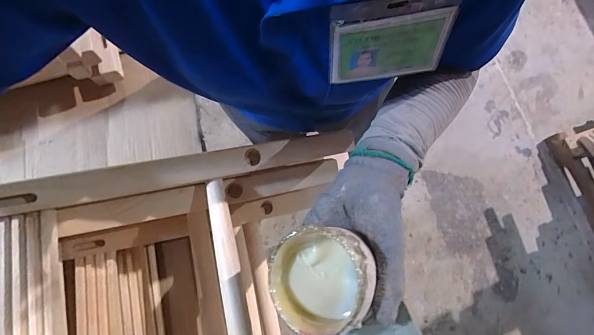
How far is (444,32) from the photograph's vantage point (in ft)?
0.899

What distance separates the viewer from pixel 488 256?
1.326 m

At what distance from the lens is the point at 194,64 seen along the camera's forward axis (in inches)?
11.94

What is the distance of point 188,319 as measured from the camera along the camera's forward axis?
0.601 m

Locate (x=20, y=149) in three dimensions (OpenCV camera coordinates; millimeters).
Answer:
(-532, -35, 662)

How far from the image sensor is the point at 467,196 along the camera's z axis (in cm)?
137.5

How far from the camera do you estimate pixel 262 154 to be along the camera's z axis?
0.413m

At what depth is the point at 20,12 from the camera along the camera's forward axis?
225 millimetres

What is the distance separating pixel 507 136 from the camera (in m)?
1.488

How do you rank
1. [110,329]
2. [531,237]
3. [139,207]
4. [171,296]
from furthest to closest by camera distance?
[531,237] > [171,296] > [110,329] > [139,207]

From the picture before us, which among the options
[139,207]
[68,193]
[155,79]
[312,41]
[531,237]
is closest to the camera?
[312,41]

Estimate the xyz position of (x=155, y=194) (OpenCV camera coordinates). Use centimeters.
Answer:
(-16.5, 3.1, 39.7)

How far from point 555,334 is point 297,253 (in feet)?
4.846

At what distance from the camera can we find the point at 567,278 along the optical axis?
131.1 cm

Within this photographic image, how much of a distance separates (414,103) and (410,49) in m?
0.075

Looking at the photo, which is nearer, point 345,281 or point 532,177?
point 345,281

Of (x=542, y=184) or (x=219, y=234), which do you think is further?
(x=542, y=184)

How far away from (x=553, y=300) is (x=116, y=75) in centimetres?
162.8

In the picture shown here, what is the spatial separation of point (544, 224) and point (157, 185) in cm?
155.8

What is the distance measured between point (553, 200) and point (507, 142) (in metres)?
0.298

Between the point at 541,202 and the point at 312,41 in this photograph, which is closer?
the point at 312,41

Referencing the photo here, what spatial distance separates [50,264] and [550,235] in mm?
1641

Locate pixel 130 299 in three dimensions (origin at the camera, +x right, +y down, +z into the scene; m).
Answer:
(-0.234, 0.186, 0.487)
